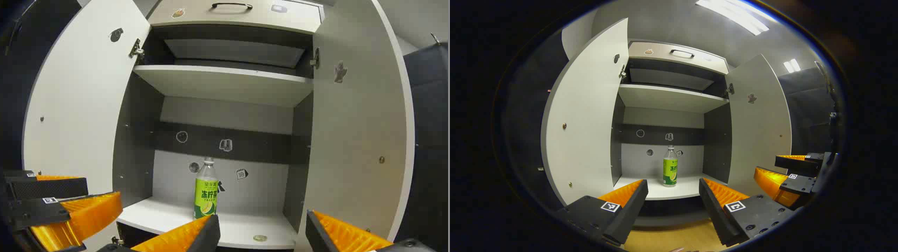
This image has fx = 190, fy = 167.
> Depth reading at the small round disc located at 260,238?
36.8 centimetres
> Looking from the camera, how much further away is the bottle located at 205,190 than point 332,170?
18.3 centimetres
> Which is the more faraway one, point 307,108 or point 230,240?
point 307,108
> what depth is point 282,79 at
41.4 centimetres
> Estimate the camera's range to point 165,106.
65.5 centimetres
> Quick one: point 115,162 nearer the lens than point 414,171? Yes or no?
yes
